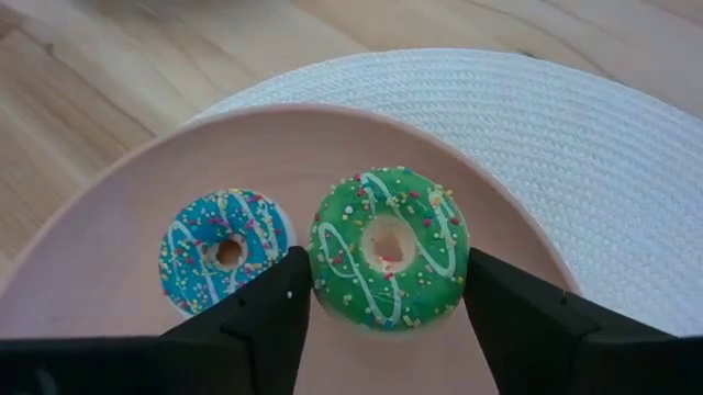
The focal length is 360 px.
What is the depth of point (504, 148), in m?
0.153
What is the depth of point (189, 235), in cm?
12.2
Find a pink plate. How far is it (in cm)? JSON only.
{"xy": [133, 209], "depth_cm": 13.1}
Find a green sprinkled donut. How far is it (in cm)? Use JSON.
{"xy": [387, 247], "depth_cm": 9.8}
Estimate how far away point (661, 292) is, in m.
0.134
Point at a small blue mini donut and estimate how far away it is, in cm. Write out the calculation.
Position in the image: (225, 251)
Edges: (161, 281), (277, 204)
Size in pixels = sqrt((277 - 161)^2 + (281 - 204)^2) = 139 px
Real size ≈ 4.6 cm
Distance from the camera = focal length * real size / size in pixels = 360 * 4.6 / 139 = 11.9 cm
